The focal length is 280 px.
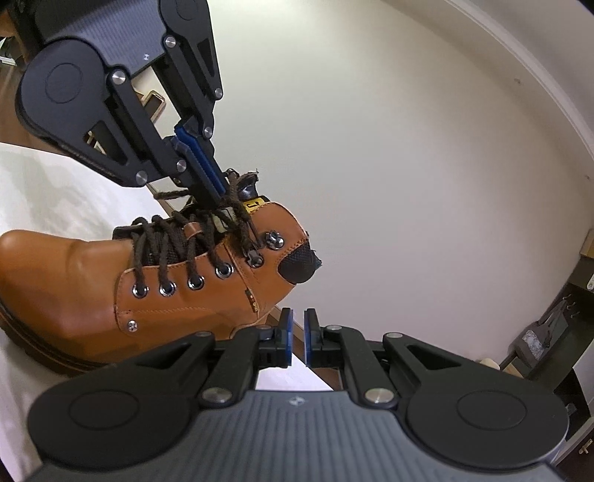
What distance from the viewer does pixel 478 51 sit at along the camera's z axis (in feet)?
3.861

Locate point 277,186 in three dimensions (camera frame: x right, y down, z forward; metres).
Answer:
(-0.130, -0.430, 1.763)

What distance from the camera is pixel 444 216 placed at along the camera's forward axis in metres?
1.567

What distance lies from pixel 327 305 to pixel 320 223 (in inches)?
21.70

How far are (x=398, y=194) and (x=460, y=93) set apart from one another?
852 millimetres

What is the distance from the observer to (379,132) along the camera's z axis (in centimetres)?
155.4

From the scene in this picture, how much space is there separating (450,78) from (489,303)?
1.555 meters

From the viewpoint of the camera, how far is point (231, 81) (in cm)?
168.6

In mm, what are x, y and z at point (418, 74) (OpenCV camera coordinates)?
(786, -1158, 1397)

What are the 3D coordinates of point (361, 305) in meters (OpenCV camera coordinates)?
(0.426, 0.348, 1.781)

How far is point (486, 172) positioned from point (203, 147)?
1.872 metres

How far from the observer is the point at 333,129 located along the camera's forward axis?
63.48 inches

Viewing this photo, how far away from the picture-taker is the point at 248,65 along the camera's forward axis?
1.634 metres

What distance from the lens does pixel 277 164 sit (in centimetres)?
173.4

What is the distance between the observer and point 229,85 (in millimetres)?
1696

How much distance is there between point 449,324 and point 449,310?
103 millimetres

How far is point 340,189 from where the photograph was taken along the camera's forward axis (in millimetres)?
1679

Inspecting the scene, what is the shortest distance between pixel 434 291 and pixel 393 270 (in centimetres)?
31.9
